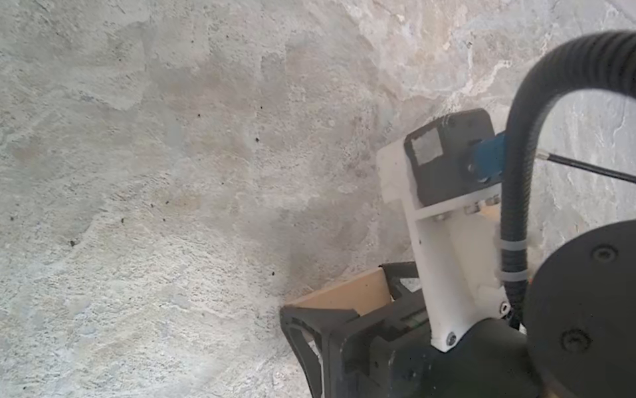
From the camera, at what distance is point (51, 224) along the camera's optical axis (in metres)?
0.219

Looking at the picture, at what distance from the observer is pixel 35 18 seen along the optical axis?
23.7 cm

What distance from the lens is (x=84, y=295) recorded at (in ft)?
0.719

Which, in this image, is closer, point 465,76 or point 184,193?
point 184,193

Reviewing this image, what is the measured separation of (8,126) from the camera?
22.0 cm

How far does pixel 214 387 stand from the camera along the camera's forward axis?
24.2cm

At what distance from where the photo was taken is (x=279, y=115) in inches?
11.89

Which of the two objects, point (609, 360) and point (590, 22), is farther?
point (590, 22)

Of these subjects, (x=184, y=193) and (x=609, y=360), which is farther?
(x=184, y=193)

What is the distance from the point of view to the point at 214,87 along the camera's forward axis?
281 mm

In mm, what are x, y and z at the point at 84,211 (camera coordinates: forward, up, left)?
(228, -7, 118)

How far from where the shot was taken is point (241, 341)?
0.839 feet

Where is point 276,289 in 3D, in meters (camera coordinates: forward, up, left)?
(0.274, -0.054, 0.026)

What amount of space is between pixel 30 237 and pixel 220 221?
0.093 meters

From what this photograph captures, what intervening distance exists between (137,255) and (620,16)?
2.283 feet

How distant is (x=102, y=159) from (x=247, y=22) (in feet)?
0.416

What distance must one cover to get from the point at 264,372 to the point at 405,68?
25.0cm

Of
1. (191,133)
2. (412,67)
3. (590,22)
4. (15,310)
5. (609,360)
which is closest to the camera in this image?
(609,360)

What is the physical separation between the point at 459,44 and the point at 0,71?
35.2cm

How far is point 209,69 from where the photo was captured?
28.2 centimetres

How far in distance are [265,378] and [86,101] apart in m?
0.172

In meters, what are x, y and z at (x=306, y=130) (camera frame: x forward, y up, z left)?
(0.311, 0.041, 0.008)

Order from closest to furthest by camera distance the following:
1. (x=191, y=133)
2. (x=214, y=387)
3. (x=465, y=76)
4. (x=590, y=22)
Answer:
(x=214, y=387) → (x=191, y=133) → (x=465, y=76) → (x=590, y=22)
